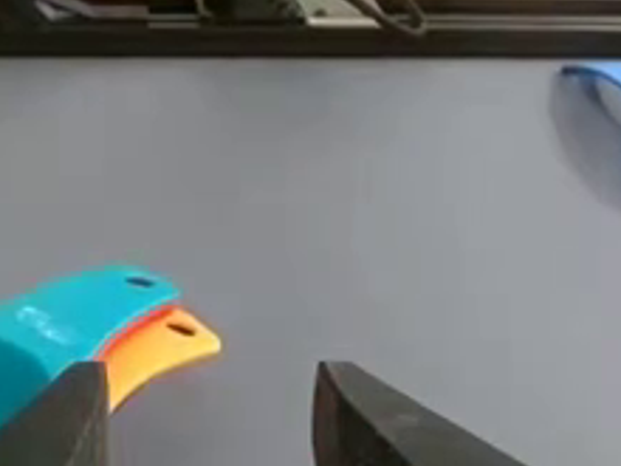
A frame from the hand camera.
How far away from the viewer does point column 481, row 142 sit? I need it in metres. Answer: 0.50 metres
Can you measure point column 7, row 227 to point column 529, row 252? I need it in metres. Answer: 0.23 metres
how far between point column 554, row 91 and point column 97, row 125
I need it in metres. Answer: 0.26 metres
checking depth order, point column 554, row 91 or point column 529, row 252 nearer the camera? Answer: point column 529, row 252
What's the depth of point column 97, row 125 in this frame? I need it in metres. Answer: 0.47 metres
